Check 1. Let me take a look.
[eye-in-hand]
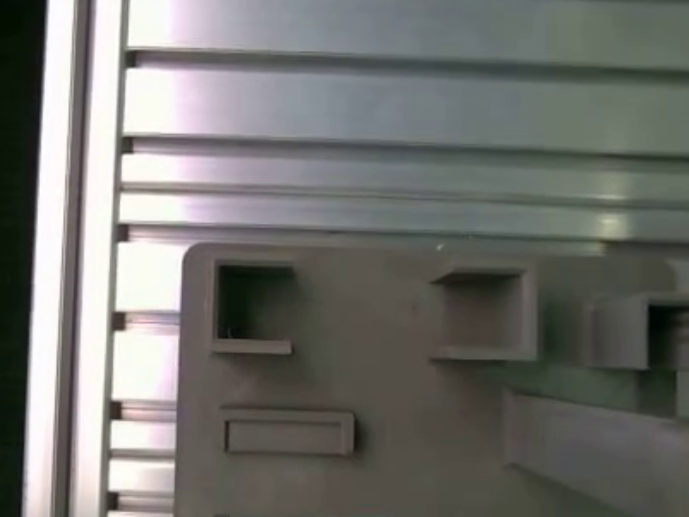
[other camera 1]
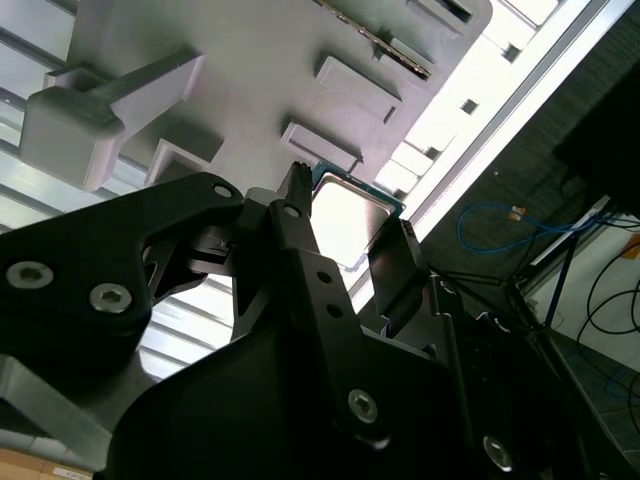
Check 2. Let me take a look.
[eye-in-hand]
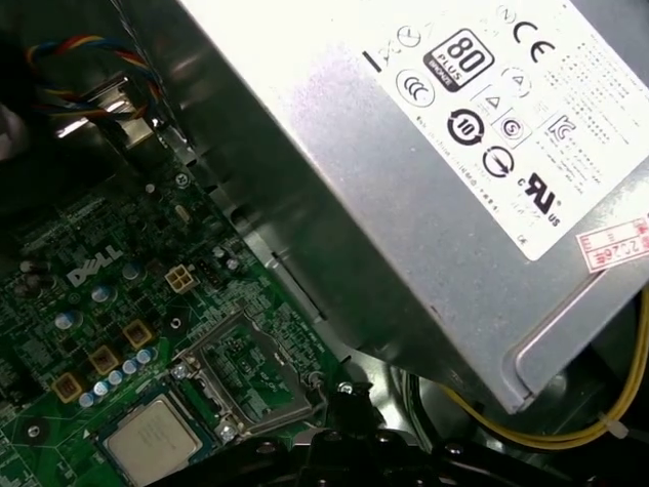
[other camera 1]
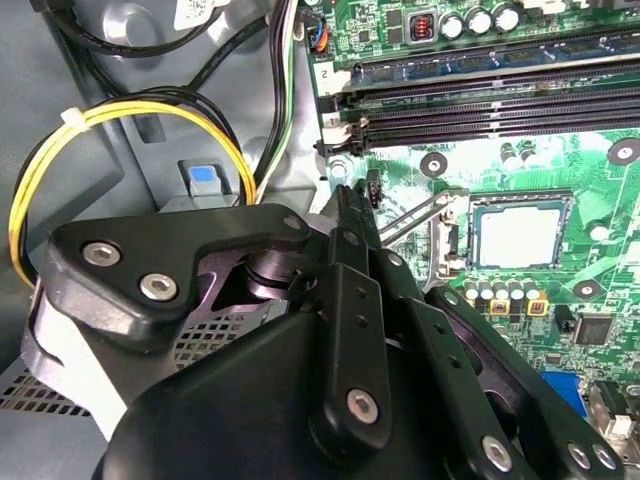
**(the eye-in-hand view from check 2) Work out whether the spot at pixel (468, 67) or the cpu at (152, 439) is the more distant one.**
cpu at (152, 439)

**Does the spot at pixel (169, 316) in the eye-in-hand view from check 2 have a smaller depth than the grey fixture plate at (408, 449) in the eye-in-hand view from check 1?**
yes

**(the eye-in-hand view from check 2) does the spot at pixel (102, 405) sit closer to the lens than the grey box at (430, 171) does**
no

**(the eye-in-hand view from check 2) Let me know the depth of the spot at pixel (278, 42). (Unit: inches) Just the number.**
2.7

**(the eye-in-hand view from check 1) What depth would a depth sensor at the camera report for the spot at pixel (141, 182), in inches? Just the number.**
11.9

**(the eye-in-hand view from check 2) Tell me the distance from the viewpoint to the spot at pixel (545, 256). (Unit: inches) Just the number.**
2.7

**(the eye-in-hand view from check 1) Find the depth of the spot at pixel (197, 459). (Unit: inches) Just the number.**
11.1

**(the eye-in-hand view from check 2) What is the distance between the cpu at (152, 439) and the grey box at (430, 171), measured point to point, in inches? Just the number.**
6.9

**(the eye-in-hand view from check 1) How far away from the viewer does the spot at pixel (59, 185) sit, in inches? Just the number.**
11.6

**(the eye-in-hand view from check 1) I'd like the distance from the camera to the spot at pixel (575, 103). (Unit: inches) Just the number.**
12.9

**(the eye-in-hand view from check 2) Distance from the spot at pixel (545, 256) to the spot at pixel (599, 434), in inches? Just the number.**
4.5

